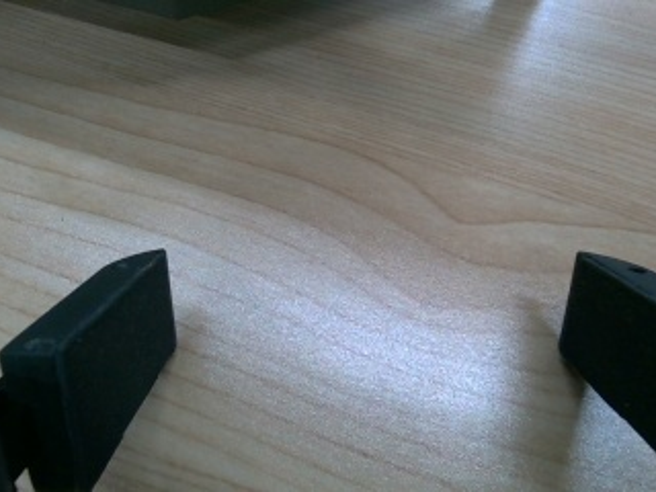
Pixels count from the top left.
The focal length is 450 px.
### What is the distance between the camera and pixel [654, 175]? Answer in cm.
~15.7 cm

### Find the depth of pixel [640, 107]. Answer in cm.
~17.4 cm

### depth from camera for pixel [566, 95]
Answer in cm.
~17.7 cm

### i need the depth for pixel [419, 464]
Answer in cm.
~10.8 cm

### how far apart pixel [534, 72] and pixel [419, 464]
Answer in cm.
~15.9 cm

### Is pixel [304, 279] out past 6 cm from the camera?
Yep

